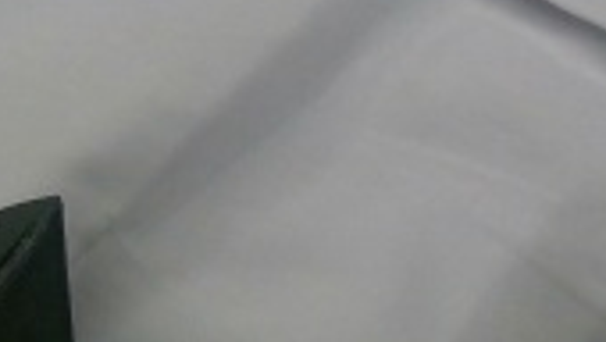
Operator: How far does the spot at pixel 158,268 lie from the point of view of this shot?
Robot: ~3.9 in
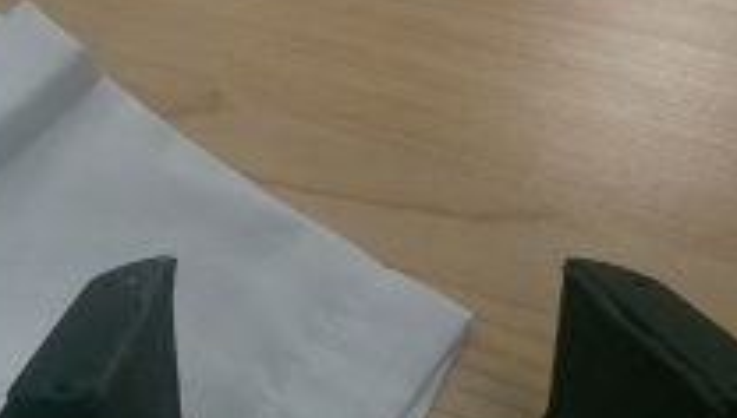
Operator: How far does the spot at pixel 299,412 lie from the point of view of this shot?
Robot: ~4.4 in
